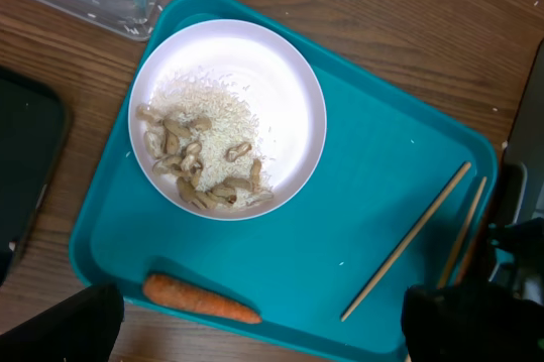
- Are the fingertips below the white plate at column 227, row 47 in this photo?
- yes
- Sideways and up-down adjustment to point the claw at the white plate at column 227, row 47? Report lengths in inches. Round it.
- left 1 in, up 2 in
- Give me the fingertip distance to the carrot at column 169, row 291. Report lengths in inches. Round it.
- approximately 10 in
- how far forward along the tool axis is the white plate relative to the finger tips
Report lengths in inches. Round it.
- approximately 10 in
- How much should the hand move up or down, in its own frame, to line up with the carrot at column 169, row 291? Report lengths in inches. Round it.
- down 6 in
